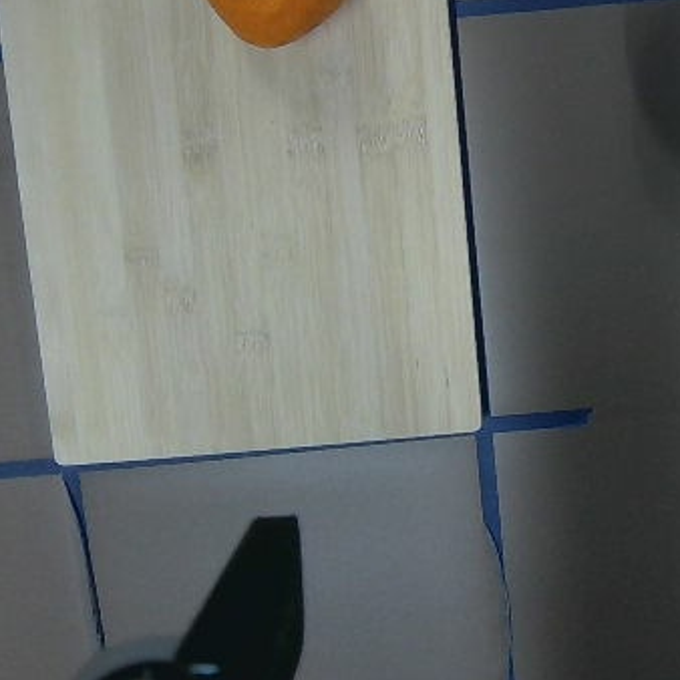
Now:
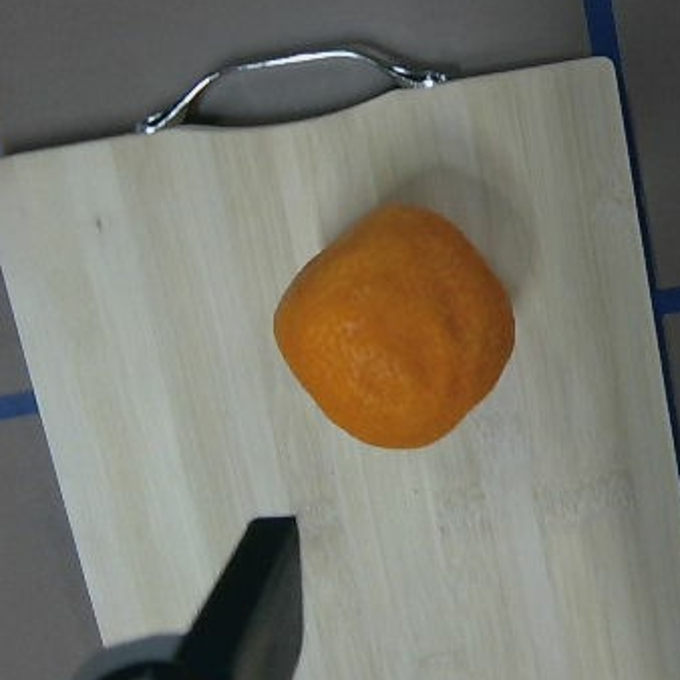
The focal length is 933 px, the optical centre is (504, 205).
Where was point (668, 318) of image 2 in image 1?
[460, 20]
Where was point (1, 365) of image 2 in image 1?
out of view
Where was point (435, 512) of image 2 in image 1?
[286, 141]
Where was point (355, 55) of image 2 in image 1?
out of view
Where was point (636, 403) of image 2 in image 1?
[432, 69]
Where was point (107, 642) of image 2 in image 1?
[28, 236]
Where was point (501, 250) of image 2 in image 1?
out of view
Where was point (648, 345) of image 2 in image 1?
[442, 27]
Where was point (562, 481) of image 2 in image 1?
[377, 123]
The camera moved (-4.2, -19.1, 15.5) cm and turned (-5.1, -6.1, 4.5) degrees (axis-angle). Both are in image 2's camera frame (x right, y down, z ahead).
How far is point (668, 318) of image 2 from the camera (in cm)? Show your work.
Match in image 1: (460, 20)
Lens distortion: small
Corrected for the turn = (460, 20) rotated by (5.1, 6.1, -4.5) degrees = (541, -68)
Shift in y = -68 - 318 = -386 px
Pixels from centre = -68 - 205 = -273 px
Depth = (focal length · move down - pixels from centre · move ahead) / shift = (933 · (-19.1) - (-273) · 15.5) / (-386) = (-17820.3 - (-4231.5)) / (-386) = -13588.8 / (-386) = 35.2 cm
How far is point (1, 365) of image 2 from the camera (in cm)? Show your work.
Match in image 1: out of view, so can't triangulate
Depth ≈ 37.4 cm
